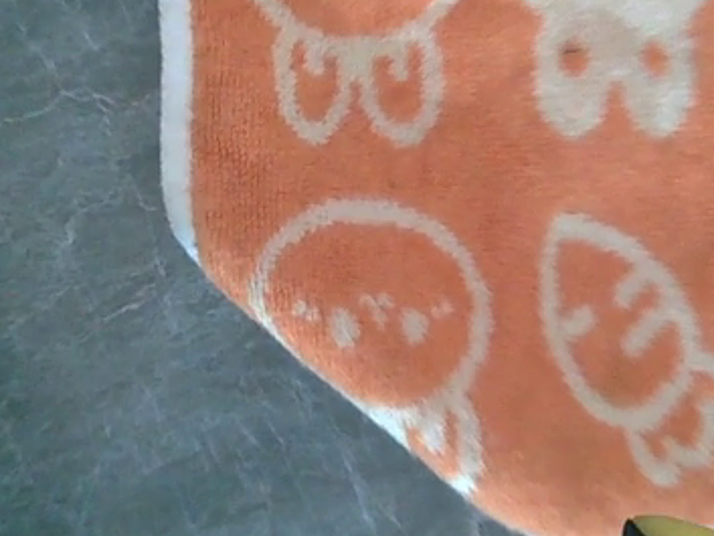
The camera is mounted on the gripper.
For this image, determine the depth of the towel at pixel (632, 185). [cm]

17.7

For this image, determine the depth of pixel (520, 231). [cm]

17.5

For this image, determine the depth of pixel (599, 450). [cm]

16.7

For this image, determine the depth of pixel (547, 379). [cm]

16.8

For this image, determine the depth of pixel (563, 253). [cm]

17.7

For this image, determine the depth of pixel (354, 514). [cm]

18.0

